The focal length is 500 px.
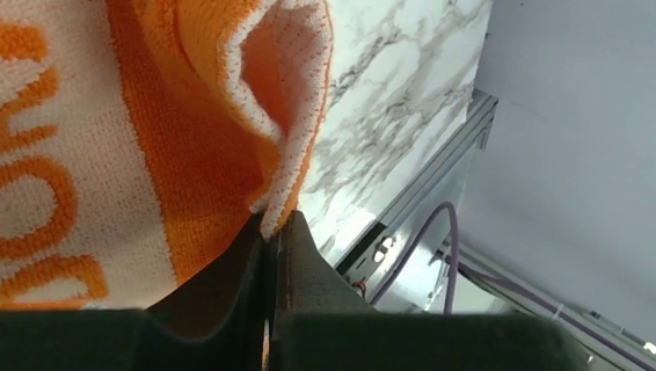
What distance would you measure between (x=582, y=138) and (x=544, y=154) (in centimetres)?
5.3

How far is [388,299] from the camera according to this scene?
0.66 meters

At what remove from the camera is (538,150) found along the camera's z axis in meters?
0.60

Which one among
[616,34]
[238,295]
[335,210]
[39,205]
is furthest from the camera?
[616,34]

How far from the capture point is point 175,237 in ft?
0.51

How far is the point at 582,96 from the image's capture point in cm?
51.3

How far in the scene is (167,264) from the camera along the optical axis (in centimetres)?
16.0

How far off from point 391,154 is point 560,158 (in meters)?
0.26

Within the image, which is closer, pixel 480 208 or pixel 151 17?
pixel 151 17

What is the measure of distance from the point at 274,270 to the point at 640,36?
1.504 feet

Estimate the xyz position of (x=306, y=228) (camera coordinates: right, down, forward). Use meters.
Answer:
(-0.006, 0.011, 0.126)

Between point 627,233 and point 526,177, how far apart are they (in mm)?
123

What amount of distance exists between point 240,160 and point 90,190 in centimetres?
4.4

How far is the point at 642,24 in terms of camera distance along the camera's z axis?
427 mm

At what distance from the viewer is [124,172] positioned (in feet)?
0.46

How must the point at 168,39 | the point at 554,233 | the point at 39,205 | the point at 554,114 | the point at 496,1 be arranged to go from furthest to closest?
the point at 554,233 > the point at 554,114 > the point at 496,1 > the point at 39,205 > the point at 168,39

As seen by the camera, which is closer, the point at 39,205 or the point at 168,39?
the point at 168,39

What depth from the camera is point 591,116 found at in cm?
52.1

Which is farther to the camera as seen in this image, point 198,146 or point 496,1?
point 496,1

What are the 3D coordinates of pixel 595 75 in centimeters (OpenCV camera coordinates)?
(25.4, -10.5, 48.7)

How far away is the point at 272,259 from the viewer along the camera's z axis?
106mm

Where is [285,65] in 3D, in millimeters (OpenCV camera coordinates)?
(-9, -24, 101)

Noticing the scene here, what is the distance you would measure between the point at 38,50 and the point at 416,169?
433 mm
